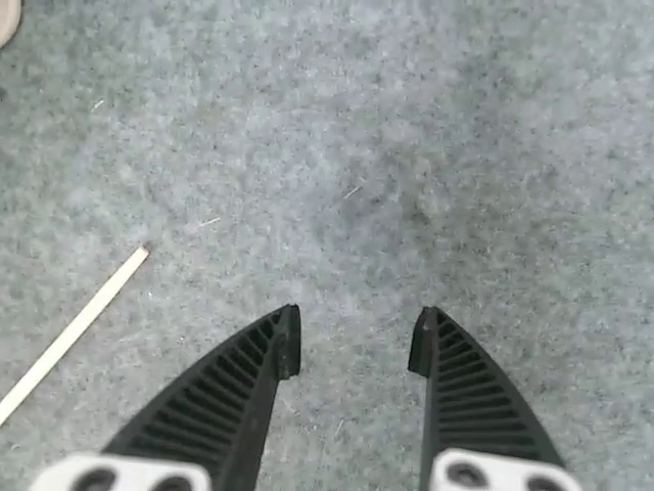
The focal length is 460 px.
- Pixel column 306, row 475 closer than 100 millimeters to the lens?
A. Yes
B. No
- B
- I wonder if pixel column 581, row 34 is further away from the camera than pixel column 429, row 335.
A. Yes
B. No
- A
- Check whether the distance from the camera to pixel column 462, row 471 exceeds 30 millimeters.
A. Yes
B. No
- A
